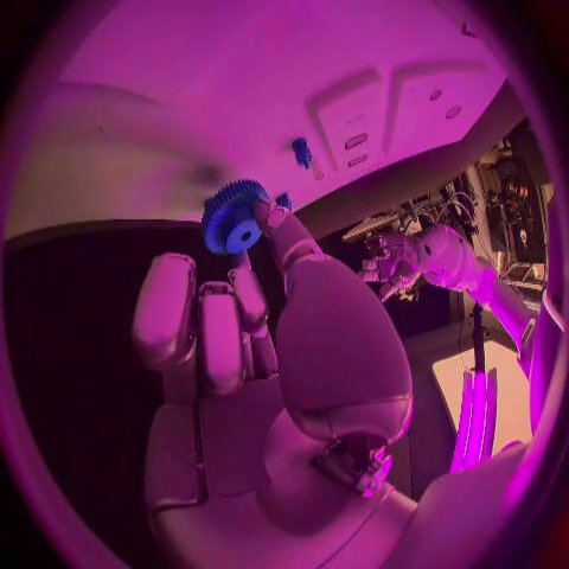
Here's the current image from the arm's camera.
**Question:** depth from camera for point (373,224)
**Answer:** 52.6 inches.

**Question:** Checking: how far is the peg at (301,151) from point (217,139)?
**Answer:** 2.7 inches.

**Question:** Tell me how far into the scene point (355,167) sits, measured from the camera.
**Answer:** 7.0 inches.

**Question:** Tell me if the peg at (301,151) is nearer to the camera than 2 inches. Reply YES or NO.
**Answer:** NO.

**Question:** Point (217,139) — depth?
**Answer:** 3.4 inches.

**Question:** Which has the lower depth value, point (234,142) or point (403,167)?
**Answer:** Point (234,142).

**Question:** How much distance lies between point (240,152) and point (355,167), point to point?
**Answer:** 6.1 inches.

